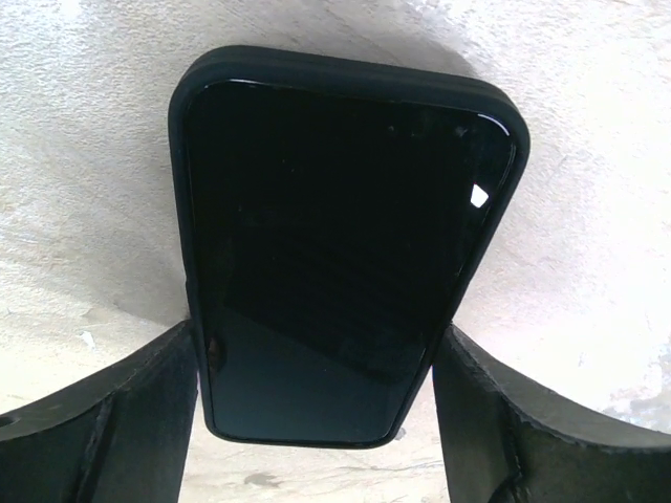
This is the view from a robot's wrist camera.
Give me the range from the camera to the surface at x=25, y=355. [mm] 148 millimetres
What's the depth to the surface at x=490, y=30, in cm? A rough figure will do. 10 centimetres
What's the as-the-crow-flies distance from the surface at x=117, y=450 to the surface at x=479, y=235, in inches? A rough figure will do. 4 inches
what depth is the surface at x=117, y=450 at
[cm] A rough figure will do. 9 centimetres
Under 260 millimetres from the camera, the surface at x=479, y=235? Yep
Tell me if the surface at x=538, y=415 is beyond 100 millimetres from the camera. Nope
